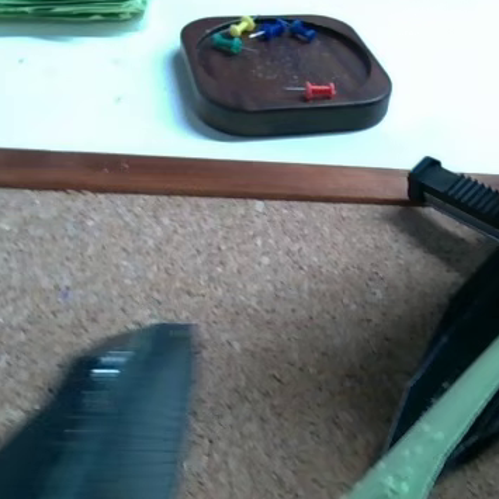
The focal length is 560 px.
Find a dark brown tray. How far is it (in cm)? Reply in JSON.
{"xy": [217, 100], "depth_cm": 22.5}
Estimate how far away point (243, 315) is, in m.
0.155
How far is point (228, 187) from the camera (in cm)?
18.9
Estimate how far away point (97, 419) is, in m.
0.065
